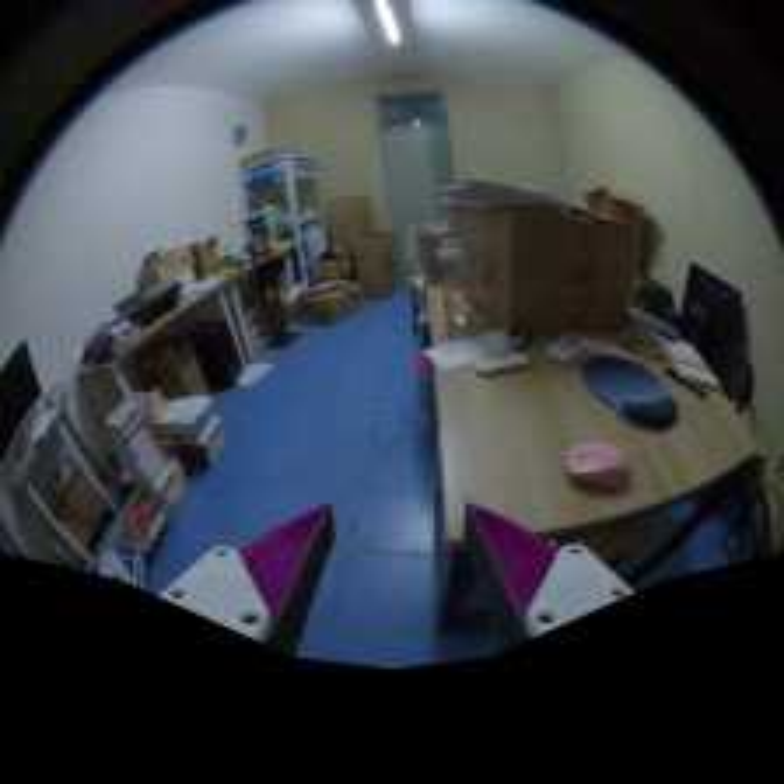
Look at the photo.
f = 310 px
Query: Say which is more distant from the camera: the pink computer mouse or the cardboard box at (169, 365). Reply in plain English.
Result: The cardboard box is deeper.
